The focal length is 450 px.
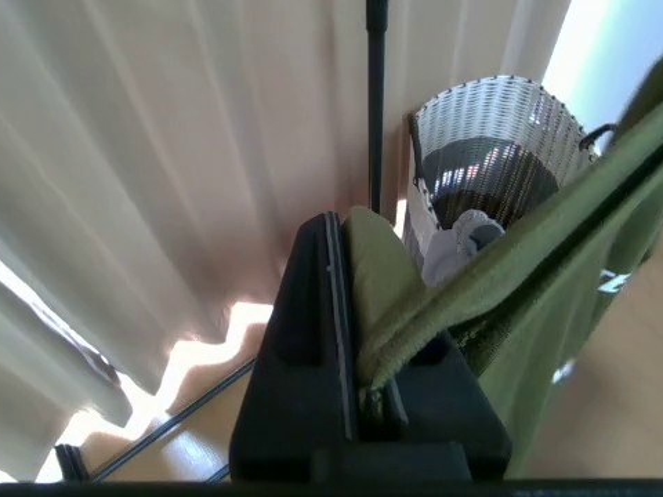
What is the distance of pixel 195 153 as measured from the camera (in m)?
0.76

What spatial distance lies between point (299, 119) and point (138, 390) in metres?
0.71

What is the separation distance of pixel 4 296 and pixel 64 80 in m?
0.36

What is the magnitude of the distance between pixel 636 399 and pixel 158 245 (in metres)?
1.03

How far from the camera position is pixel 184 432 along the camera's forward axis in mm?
1006

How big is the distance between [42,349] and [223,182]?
1.445ft

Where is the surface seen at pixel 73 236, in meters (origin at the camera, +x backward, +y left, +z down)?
(-0.720, 0.420, -0.019)

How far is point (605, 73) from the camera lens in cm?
124.0

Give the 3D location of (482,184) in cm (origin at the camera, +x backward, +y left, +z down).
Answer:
(-115.5, -37.9, -16.2)

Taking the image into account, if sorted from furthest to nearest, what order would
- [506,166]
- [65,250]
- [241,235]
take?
[506,166], [241,235], [65,250]

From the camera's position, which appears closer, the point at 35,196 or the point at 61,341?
the point at 35,196

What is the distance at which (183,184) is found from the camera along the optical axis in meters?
0.80

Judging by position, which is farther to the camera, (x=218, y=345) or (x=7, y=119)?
(x=218, y=345)

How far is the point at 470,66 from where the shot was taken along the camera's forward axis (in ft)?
3.59

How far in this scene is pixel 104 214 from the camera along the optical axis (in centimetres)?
72.4

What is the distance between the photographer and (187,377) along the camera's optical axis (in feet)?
3.55

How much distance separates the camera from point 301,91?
818 mm

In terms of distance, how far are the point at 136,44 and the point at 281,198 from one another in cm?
43.7

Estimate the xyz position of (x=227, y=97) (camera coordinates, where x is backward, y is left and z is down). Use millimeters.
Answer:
(-717, 166, -242)

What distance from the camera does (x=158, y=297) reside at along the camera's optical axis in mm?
926

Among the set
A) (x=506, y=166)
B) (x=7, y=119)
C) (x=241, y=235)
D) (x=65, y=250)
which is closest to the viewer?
(x=7, y=119)

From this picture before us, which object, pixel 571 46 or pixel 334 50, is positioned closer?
pixel 334 50

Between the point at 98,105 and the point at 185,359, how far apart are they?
68.3 cm
